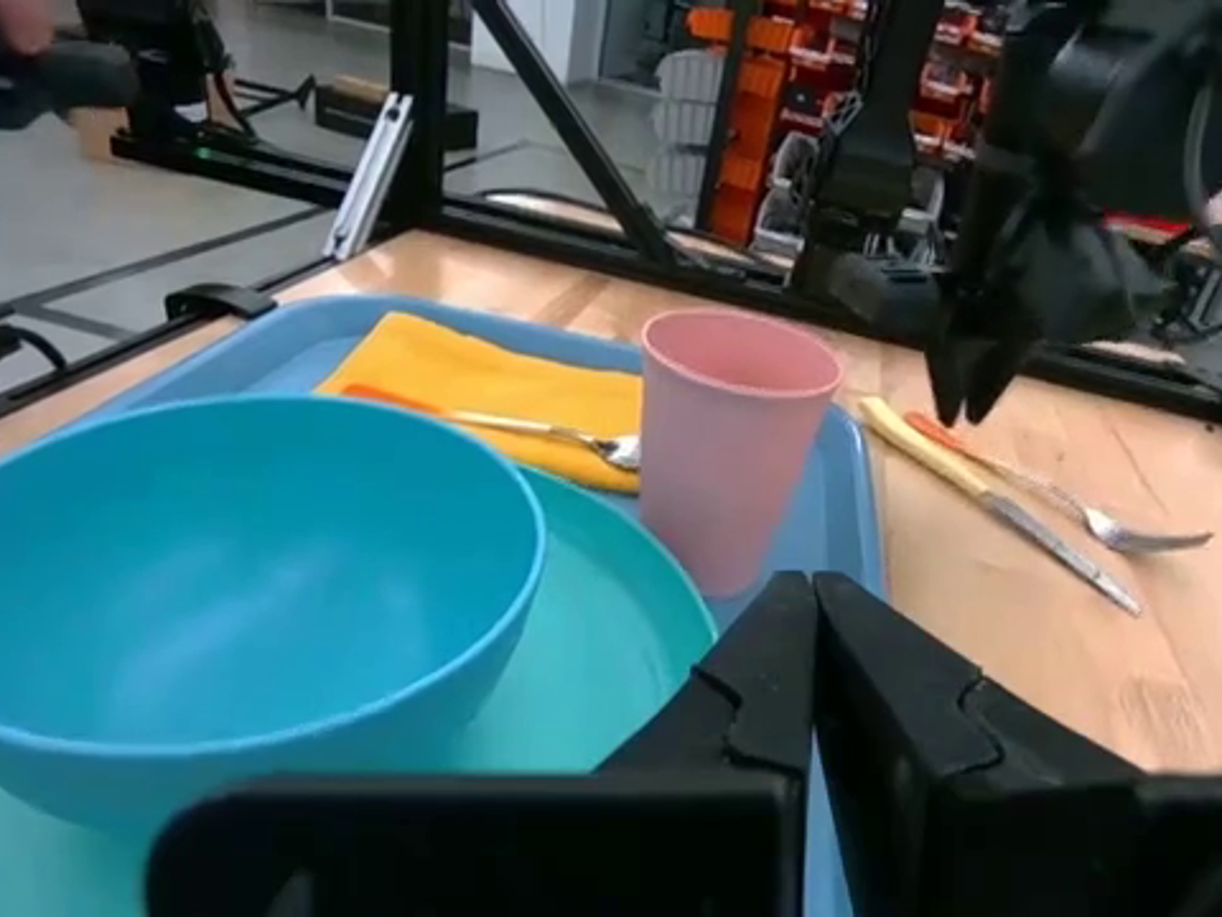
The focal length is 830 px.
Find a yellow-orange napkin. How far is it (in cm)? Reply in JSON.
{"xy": [423, 368], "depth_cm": 46.0}
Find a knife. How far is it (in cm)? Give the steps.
Position in the image: (887, 424)
Edges: (860, 401), (1139, 615)
Size in pixels = √((1139 − 860)² + (615 − 401)²) = 352 px
Real size ≈ 21.6 cm
Distance from the camera = focal length × real size ÷ size in pixels = 830 × 21.6 ÷ 352 = 50.9 cm
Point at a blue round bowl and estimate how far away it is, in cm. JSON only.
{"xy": [220, 587], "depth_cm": 26.8}
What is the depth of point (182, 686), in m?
0.245
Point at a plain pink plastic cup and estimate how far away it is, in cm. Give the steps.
Position in the image: (716, 416)
Edges: (643, 417), (799, 481)
Size in pixels = √((799 − 643)² + (481 − 417)²) = 169 px
Real size ≈ 6.6 cm
Distance from the camera = focal length × real size ÷ size in pixels = 830 × 6.6 ÷ 169 = 32.4 cm
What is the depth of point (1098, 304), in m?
0.366
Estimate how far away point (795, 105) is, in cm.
235.8
